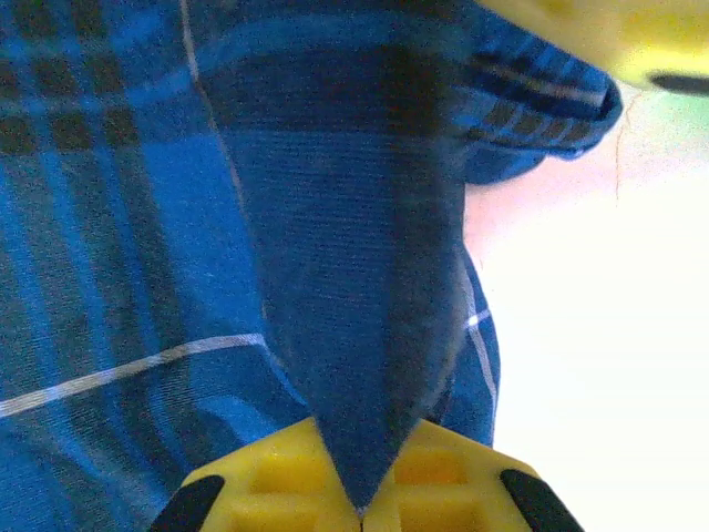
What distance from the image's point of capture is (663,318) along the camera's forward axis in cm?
29.9

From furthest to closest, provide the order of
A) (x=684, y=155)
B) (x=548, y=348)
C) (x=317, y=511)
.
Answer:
(x=684, y=155) > (x=548, y=348) > (x=317, y=511)

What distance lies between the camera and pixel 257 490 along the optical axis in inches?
2.41

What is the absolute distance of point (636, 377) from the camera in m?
0.280

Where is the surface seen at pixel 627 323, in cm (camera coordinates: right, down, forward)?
(18.1, 3.8, 28.6)

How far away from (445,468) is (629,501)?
0.266 m

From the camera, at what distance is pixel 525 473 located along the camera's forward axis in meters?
0.063

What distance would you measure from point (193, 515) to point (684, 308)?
0.360 m

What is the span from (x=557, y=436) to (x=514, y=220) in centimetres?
13.0

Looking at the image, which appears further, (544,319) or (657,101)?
(657,101)

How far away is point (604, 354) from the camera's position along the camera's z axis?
0.274 meters

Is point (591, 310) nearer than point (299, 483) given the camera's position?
No

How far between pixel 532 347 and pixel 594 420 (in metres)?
0.062

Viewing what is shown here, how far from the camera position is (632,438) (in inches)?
10.62

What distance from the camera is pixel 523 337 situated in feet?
0.835

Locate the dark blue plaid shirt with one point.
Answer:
(332, 222)

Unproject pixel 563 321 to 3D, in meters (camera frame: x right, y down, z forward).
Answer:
(0.128, 0.035, 0.267)

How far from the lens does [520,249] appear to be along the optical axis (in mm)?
266
